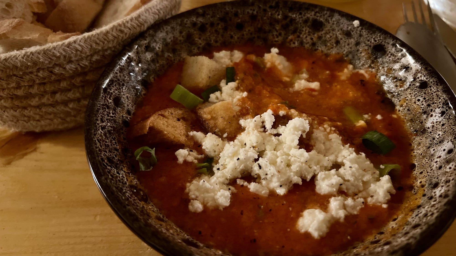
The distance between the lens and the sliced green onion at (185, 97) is 23 cm.
